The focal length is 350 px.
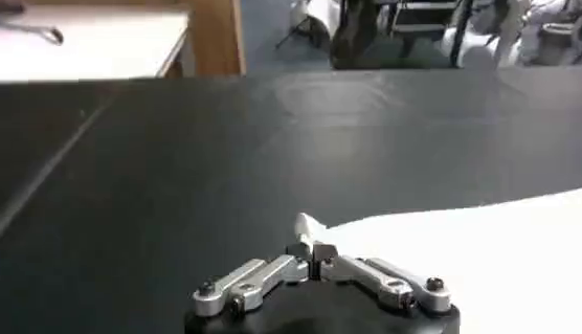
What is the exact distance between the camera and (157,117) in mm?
419

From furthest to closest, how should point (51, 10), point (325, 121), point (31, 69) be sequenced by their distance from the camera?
point (51, 10)
point (31, 69)
point (325, 121)

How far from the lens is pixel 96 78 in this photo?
549 mm

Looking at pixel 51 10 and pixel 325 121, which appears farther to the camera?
pixel 51 10

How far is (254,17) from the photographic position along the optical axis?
4.278m

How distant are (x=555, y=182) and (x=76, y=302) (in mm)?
396

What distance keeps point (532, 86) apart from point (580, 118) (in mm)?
95

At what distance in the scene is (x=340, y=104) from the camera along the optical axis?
17.54 inches

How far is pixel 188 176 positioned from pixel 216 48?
788mm

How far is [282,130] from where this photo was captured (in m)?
0.393

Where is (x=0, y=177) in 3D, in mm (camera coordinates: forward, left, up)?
(321, 270, -10)

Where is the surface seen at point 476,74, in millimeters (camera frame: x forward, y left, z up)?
(522, -284, 141)

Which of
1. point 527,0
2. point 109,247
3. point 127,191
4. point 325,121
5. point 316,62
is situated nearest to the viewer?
point 109,247

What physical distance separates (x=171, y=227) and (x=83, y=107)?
27.2 cm

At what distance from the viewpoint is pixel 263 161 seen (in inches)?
13.52

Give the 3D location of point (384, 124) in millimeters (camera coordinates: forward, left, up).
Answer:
(404, -110, 50)

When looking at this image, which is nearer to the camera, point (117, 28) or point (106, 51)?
point (106, 51)

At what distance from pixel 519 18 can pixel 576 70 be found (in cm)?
130.1

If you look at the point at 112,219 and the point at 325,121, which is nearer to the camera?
the point at 112,219

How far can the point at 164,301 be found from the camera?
21.9 centimetres

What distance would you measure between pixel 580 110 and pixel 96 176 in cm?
55.7

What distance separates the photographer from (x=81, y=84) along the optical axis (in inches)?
19.62

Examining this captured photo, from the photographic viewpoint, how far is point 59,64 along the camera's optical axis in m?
0.601
